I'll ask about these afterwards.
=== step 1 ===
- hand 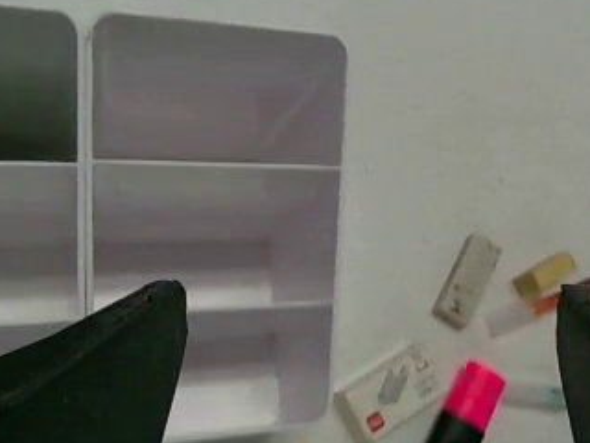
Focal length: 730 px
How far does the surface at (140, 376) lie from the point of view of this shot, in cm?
about 13.0 cm

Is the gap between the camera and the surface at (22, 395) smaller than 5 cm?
no

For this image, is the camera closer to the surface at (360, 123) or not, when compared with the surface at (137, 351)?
no

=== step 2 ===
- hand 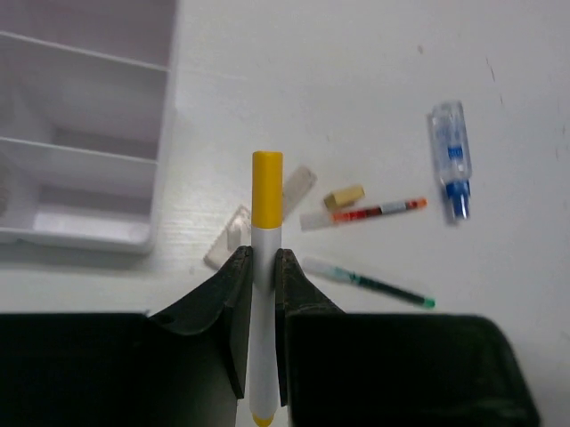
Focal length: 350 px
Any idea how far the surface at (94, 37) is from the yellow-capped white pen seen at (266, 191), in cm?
about 19.2 cm

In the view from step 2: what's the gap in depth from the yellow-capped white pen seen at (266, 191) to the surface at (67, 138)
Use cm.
about 15.1 cm

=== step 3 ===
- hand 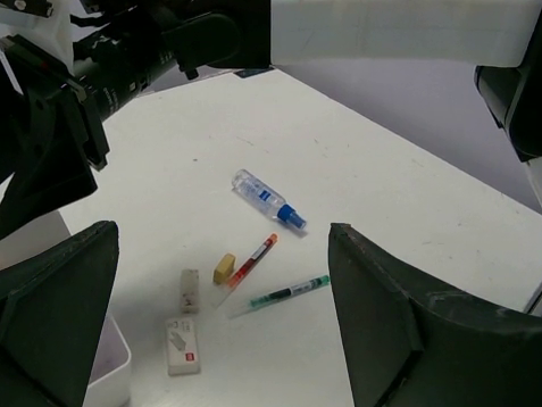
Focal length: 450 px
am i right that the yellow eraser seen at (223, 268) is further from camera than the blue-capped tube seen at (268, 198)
no

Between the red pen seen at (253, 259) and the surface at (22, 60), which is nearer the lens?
the surface at (22, 60)

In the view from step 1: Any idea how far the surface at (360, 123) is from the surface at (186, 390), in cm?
about 18.1 cm

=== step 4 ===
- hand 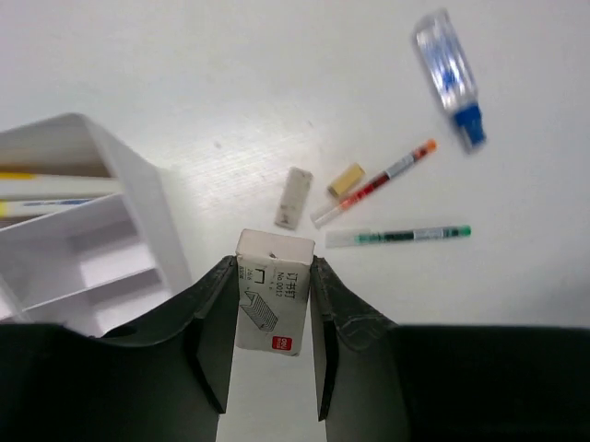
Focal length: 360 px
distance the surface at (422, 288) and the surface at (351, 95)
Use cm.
about 20.0 cm

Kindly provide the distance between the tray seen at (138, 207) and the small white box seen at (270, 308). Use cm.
about 13.6 cm

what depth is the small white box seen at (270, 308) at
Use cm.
about 14.7 cm

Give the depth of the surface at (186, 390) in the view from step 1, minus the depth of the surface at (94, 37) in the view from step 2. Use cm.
12.6 cm

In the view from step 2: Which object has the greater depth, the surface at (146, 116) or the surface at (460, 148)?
the surface at (460, 148)

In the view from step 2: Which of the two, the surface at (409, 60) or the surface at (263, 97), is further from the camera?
the surface at (409, 60)

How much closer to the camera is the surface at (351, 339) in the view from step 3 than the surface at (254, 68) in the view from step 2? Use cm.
23.1 cm

